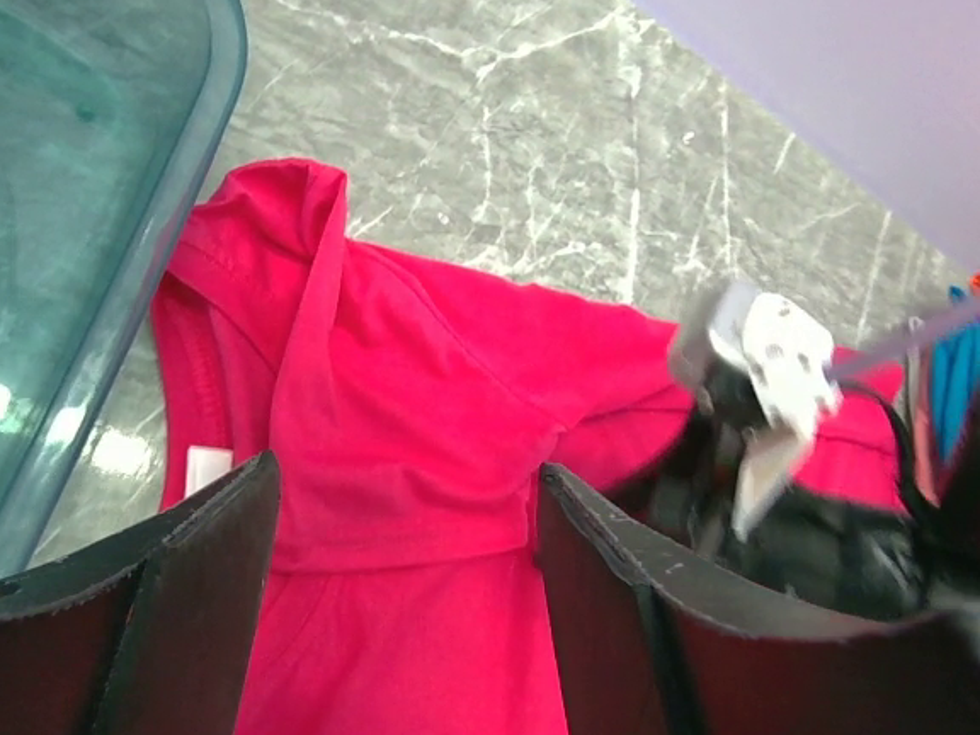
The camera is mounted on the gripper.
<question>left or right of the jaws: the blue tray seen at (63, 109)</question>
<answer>Left.</answer>
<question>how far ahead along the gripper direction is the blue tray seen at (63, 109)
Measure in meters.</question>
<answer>0.215m.</answer>
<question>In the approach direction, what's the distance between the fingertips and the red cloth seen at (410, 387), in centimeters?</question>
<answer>14.8cm.</answer>
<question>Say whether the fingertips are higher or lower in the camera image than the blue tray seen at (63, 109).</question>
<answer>Lower.</answer>
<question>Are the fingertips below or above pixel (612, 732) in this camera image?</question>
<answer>Above.</answer>
